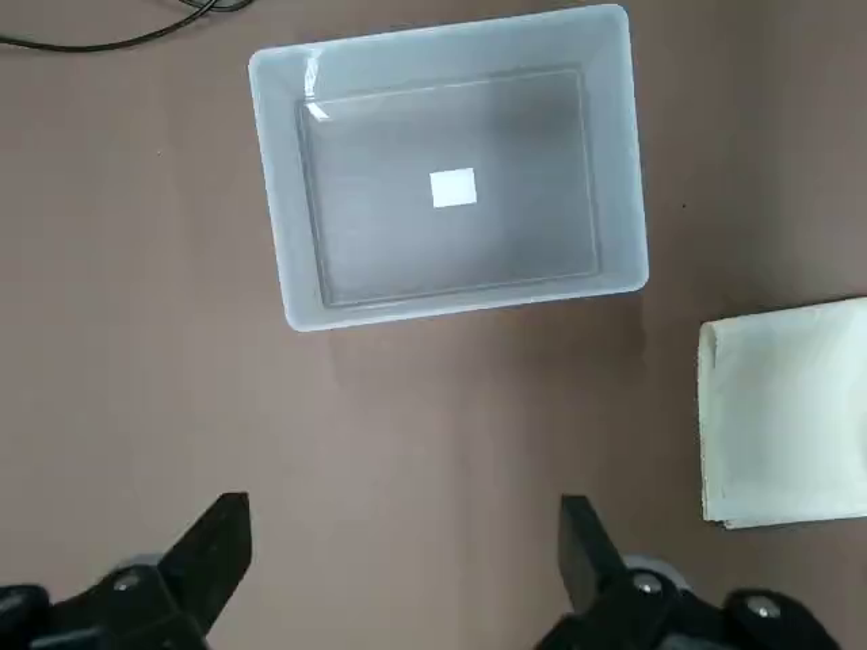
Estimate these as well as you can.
When the small white label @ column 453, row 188 is moved to the cloth @ column 780, row 373, does it go right or left in the photo?
(A) left
(B) right

B

Estimate the width of the small white label: is it below 1 in?
(A) Yes
(B) No

B

To place the small white label at the cloth @ column 780, row 373, would a person move it down or up in the picture?
(A) up
(B) down

B

